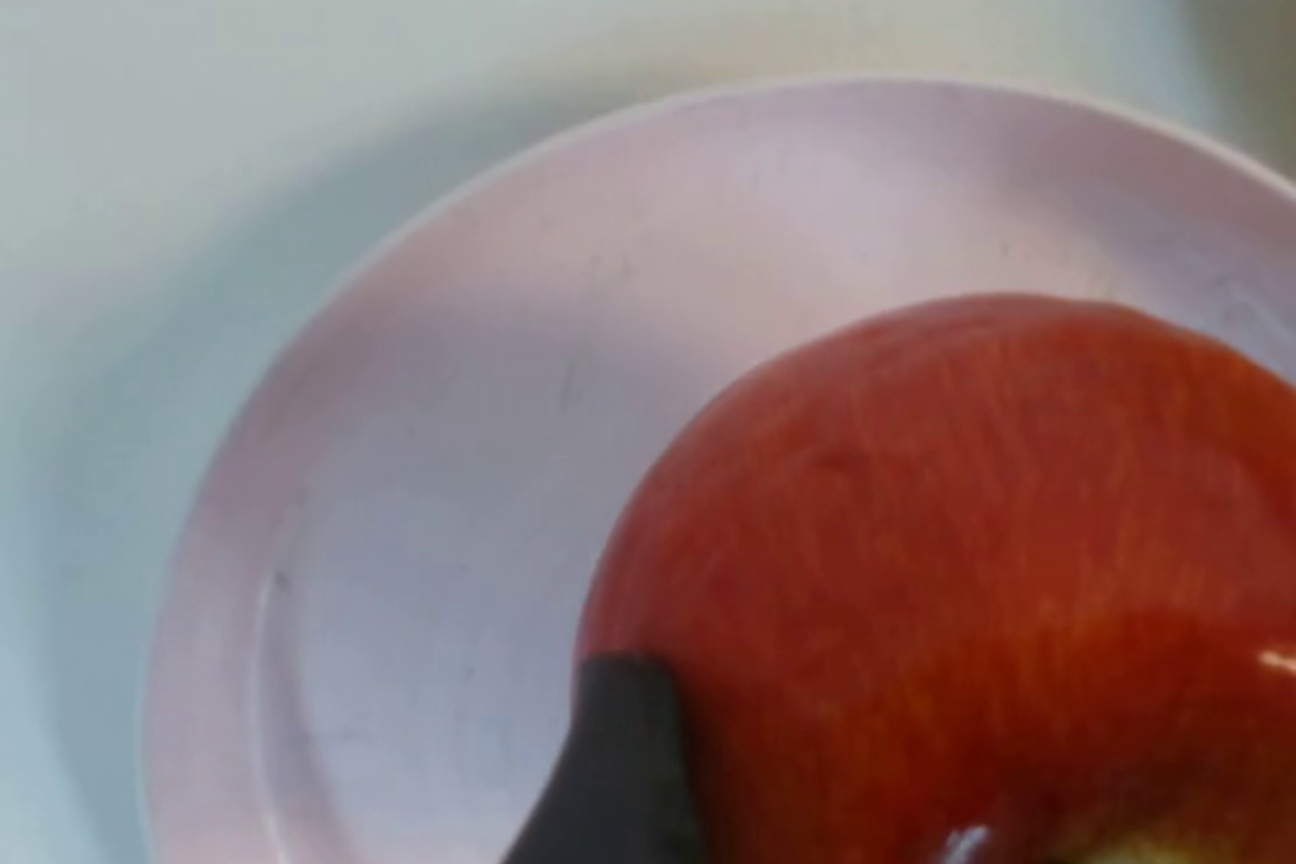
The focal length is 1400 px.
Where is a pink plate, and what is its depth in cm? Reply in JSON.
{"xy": [411, 527], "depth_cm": 20.4}
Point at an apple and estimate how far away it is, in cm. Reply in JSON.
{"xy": [968, 546], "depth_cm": 9.9}
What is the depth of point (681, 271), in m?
0.188
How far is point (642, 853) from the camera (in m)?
0.078
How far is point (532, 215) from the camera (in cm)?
18.0
